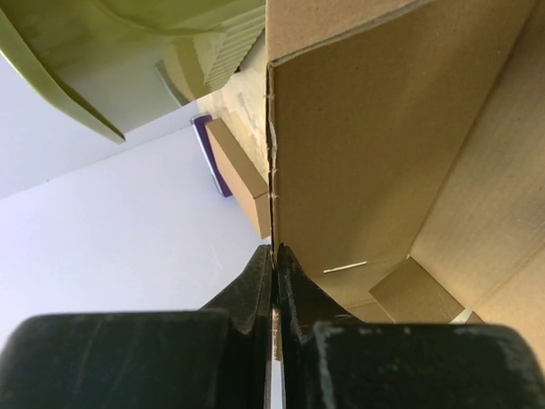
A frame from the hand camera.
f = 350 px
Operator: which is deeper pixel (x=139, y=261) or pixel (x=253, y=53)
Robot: Pixel (x=139, y=261).
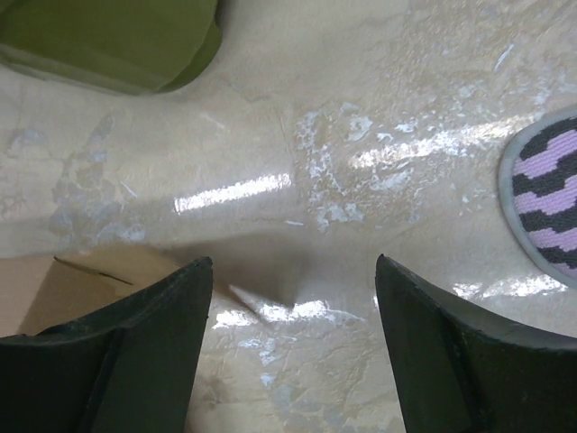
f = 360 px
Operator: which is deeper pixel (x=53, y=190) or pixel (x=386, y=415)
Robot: Pixel (x=53, y=190).
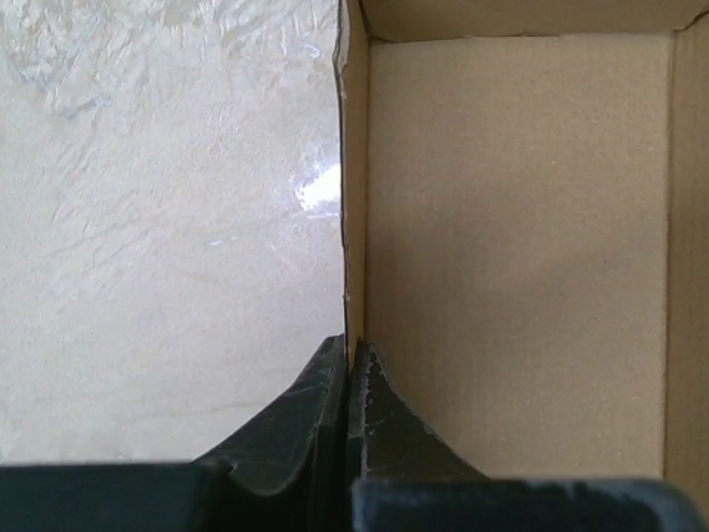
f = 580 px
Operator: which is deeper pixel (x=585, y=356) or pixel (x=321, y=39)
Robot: Pixel (x=321, y=39).
